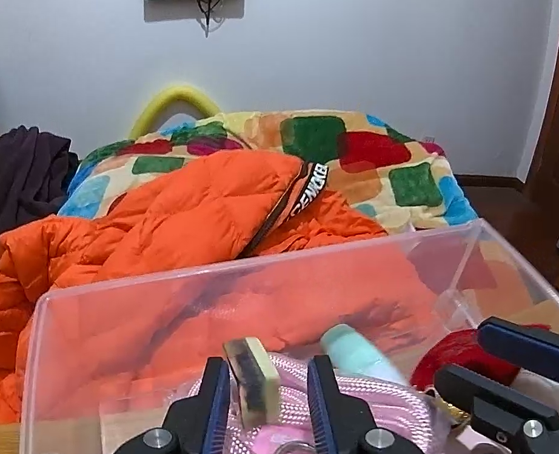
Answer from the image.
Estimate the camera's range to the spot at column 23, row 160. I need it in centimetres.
73.5 cm
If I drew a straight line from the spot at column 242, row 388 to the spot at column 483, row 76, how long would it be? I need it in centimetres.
224.9 cm
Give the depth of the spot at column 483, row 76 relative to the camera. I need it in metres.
1.788 m
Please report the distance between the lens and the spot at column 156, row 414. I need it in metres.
0.176 m
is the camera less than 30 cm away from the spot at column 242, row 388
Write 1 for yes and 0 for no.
1
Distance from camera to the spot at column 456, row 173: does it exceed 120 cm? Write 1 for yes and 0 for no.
1
